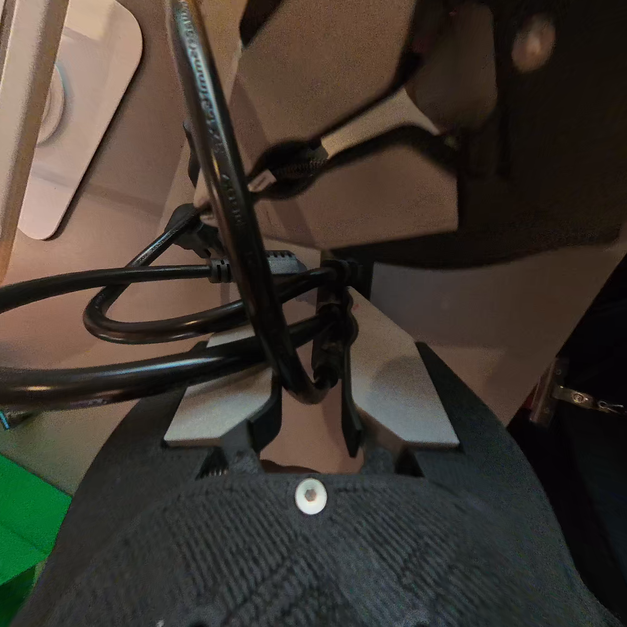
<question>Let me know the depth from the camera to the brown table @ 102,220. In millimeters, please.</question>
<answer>253 millimetres</answer>
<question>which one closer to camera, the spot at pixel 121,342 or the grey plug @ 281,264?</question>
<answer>the spot at pixel 121,342</answer>
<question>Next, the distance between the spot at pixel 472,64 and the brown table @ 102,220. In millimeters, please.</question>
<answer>309 millimetres</answer>
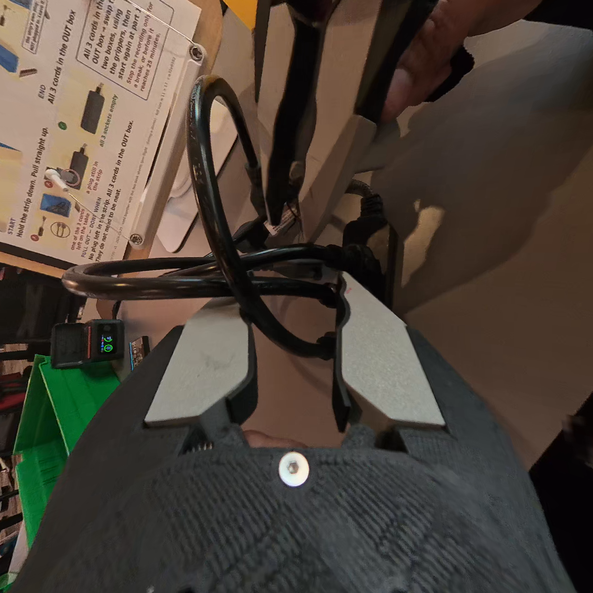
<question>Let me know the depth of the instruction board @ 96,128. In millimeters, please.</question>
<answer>244 millimetres</answer>
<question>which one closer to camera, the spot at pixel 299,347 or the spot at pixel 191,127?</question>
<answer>the spot at pixel 191,127</answer>
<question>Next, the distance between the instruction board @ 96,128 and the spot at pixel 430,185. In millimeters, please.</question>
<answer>315 millimetres</answer>
